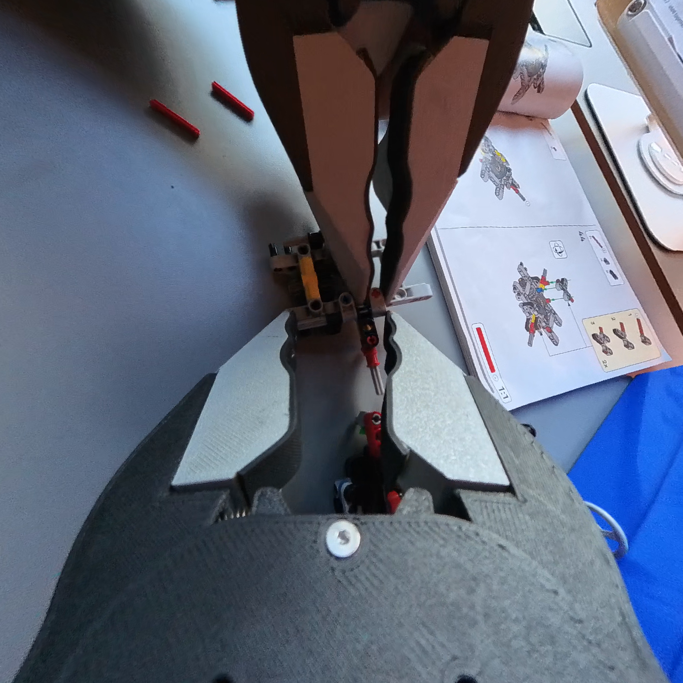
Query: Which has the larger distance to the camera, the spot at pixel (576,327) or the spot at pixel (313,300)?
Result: the spot at pixel (576,327)
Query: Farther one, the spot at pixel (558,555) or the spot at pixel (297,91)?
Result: the spot at pixel (297,91)
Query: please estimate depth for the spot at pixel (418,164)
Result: 11.0 cm
